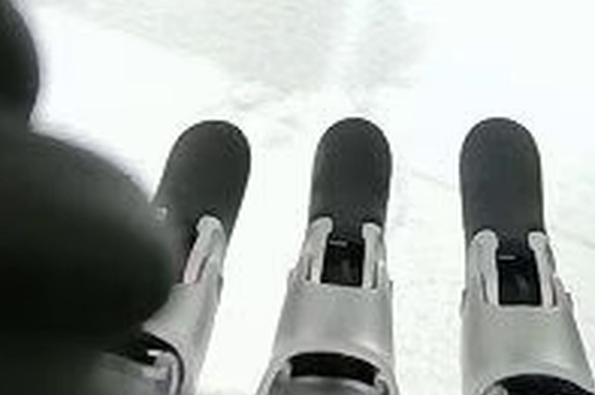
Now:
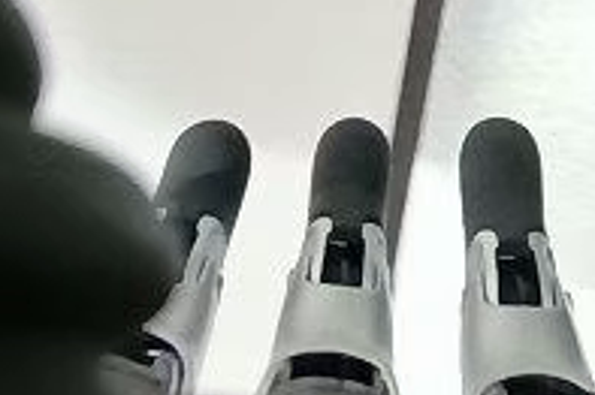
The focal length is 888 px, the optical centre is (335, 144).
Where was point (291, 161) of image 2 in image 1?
out of view
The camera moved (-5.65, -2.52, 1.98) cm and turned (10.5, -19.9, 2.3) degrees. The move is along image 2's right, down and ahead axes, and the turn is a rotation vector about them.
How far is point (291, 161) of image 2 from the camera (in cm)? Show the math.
Match in image 1: out of view, so can't triangulate
Depth ≈ 42.2 cm
